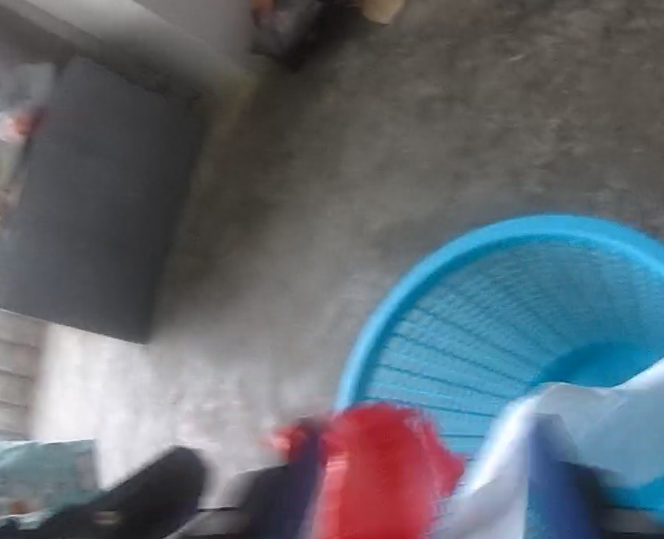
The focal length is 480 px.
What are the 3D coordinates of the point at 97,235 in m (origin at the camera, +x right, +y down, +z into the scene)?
(-0.526, -0.084, 0.993)

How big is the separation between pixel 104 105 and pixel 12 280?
17.32 inches

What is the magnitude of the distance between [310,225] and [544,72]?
417mm

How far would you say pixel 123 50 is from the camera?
1056 millimetres

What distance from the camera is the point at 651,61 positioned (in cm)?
47.2

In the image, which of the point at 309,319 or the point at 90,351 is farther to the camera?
the point at 90,351

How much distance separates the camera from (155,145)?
1.10 m

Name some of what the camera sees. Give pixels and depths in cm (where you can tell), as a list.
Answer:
- round blue mesh basket (539, 229)
- crumpled red plastic wrapper (376, 503)
- dark cabinet (93, 205): 99.0 cm
- white tissue (618, 416)

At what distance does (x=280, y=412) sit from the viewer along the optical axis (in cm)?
67.7

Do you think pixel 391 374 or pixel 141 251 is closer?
pixel 391 374

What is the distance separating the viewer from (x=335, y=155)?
79.0cm

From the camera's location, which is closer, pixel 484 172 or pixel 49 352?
pixel 484 172

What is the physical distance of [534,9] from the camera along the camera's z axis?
0.63 m

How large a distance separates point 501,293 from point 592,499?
0.27 metres

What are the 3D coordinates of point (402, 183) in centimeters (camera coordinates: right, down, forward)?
(9.6, -12.1, 66.8)

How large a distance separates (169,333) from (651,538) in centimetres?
98.1

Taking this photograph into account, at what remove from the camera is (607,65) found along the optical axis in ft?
1.68

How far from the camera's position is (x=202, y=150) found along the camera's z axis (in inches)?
45.23
